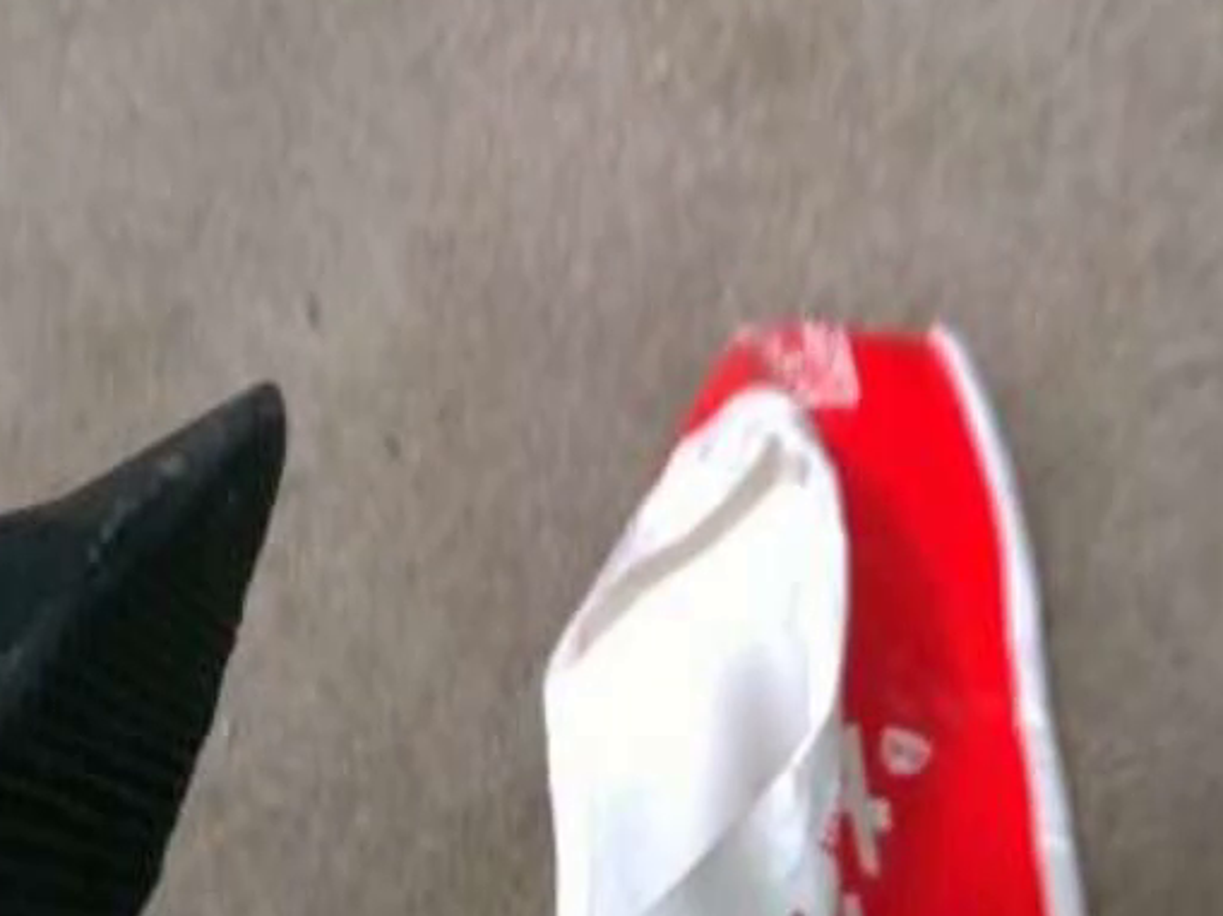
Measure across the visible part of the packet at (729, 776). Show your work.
Actual size ≈ 9.3 cm
Opposite edges: (551, 799), (1055, 736)
Apparent size = sqrt((1055 - 551)^2 + (799 - 736)^2) = 508 px
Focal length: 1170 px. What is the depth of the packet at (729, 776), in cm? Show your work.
Distance from the camera = focal length * actual size / apparent size = 1170 * 9.3 / 508 = 21.4 cm
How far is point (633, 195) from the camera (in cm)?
29.4
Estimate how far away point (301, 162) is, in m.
0.308
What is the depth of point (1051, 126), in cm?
29.1
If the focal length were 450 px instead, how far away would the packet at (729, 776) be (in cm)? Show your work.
Distance from the camera = focal length * actual size / apparent size = 450 * 9.3 / 508 = 8.2 cm
